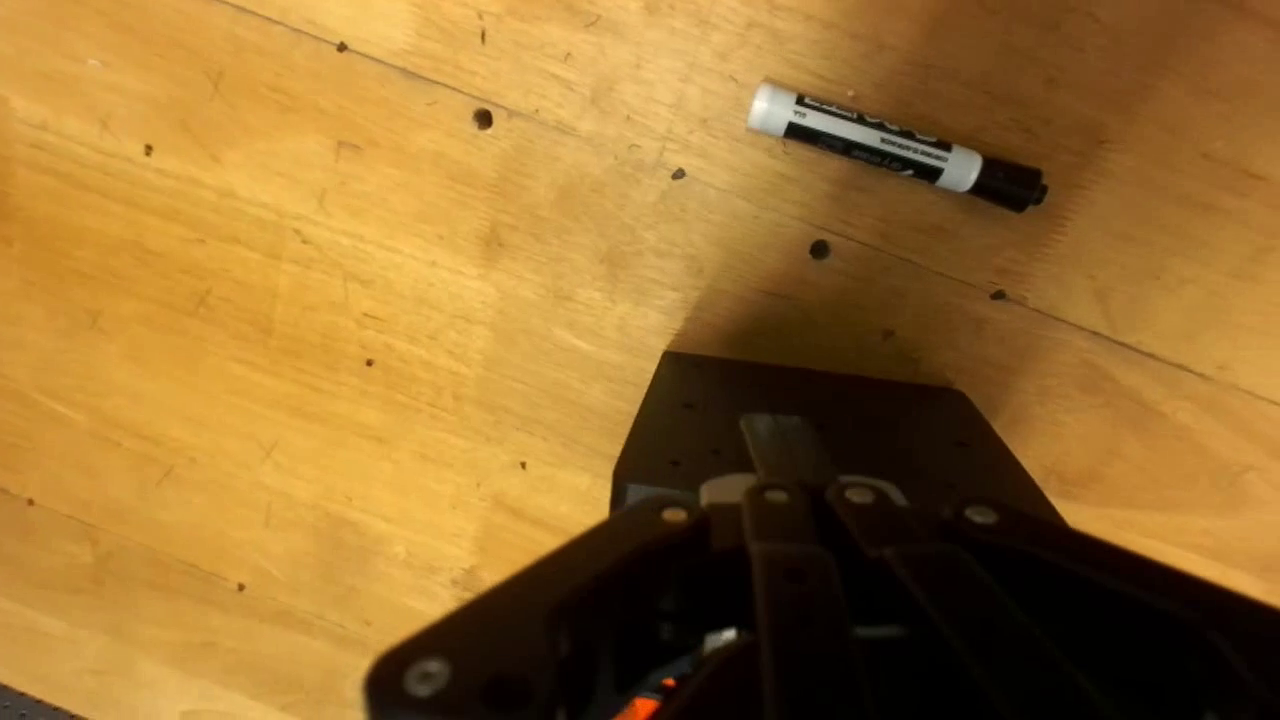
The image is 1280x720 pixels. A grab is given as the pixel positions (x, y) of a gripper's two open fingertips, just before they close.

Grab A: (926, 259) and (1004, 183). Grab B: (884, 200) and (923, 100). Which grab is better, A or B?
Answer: B

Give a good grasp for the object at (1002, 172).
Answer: [[876, 195], [913, 100]]

